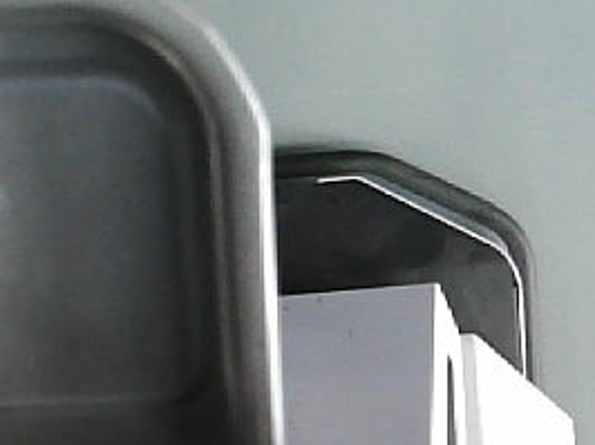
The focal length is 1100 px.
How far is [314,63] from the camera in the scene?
93.5cm

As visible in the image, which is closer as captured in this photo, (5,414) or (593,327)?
(5,414)

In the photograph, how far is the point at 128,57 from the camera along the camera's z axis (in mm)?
119

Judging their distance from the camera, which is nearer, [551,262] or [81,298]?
[81,298]

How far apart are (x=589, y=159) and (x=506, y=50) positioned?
11.3cm

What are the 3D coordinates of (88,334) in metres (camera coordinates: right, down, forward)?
(-0.025, 0.013, 0.128)

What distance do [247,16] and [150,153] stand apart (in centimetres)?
88.4

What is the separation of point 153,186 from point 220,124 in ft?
0.040

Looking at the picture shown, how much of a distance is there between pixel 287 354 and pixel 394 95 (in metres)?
0.239

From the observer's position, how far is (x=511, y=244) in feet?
3.231

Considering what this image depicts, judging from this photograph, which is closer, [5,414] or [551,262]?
[5,414]

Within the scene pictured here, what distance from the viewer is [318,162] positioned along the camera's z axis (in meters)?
1.072

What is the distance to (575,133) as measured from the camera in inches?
35.95

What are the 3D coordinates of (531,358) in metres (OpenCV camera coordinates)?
(0.257, 0.151, 1.217)

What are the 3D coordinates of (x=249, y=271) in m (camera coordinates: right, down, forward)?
(-0.005, 0.006, 0.123)

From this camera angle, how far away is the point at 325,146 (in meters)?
0.981

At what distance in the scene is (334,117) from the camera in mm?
935

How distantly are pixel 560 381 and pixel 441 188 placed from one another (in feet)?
0.891

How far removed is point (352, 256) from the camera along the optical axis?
3.358 ft

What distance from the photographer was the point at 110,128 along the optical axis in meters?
0.123

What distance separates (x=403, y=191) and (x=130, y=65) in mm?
838
